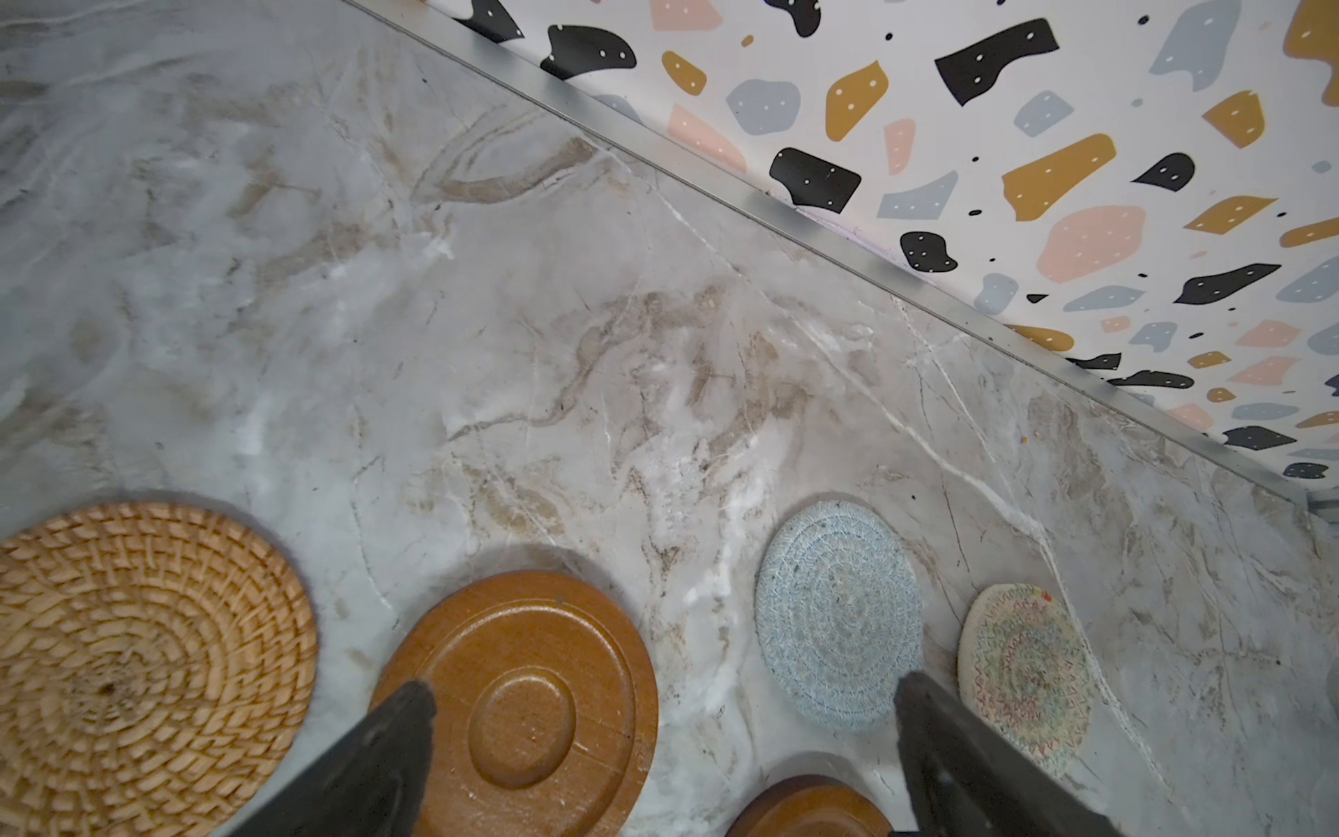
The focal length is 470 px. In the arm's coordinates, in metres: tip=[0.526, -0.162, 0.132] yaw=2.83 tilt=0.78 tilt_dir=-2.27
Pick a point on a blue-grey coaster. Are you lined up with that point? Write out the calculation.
Blue-grey coaster: at (834, 594)
Where the gripper would land if lowered straight down: (563, 638)
Offset right in the picture ~ 0.140 m
Offset up in the picture ~ 0.012 m
Picture right, in the arm's axes = (cos(yaw), sin(yaw)) = (cos(2.83), sin(2.83)) = (-0.952, 0.307)
Picture up, in the arm's axes = (-sin(yaw), cos(yaw)) = (-0.307, -0.952)
Move = offset right * picture right + offset up * picture up = 0.140 * (-0.952, 0.307) + 0.012 * (-0.307, -0.952) = (-0.137, 0.032) m
New position = tip + move = (0.526, -0.162) + (-0.137, 0.032) = (0.389, -0.130) m
Distance to move = sqrt((-0.137)**2 + 0.032**2) = 0.141 m
Lined up (within 0.02 m)? 0.141 >= 0.02, so no
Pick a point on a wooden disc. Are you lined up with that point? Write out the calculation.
Wooden disc: at (532, 660)
Where the gripper would land if lowered straight down: (563, 638)
Offset right in the picture ~ -0.012 m
Offset up in the picture ~ -0.007 m
Picture right, in the arm's axes = (cos(yaw), sin(yaw)) = (cos(2.83), sin(2.83)) = (-0.952, 0.307)
Picture up, in the arm's axes = (-sin(yaw), cos(yaw)) = (-0.307, -0.952)
Move = offset right * picture right + offset up * picture up = -0.012 * (-0.952, 0.307) + (-0.007) * (-0.307, -0.952) = (0.014, 0.003) m
New position = tip + move = (0.526, -0.162) + (0.014, 0.003) = (0.540, -0.159) m
Distance to move = sqrt(0.014**2 + 0.003**2) = 0.014 m
Lined up (within 0.02 m)? 0.014 < 0.02, so yes
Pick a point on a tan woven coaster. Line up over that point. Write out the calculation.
Tan woven coaster: at (155, 614)
Where the gripper would land if lowered straight down: (563, 638)
Offset right in the picture ~ -0.134 m
Offset up in the picture ~ 0.014 m
Picture right, in the arm's axes = (cos(yaw), sin(yaw)) = (cos(2.83), sin(2.83)) = (-0.952, 0.307)
Picture up, in the arm's axes = (-sin(yaw), cos(yaw)) = (-0.307, -0.952)
Move = offset right * picture right + offset up * picture up = -0.134 * (-0.952, 0.307) + 0.014 * (-0.307, -0.952) = (0.123, -0.054) m
New position = tip + move = (0.526, -0.162) + (0.123, -0.054) = (0.649, -0.216) m
Distance to move = sqrt(0.123**2 + (-0.054)**2) = 0.134 m
Lined up already (within 0.02 m)? 0.134 >= 0.02, so no
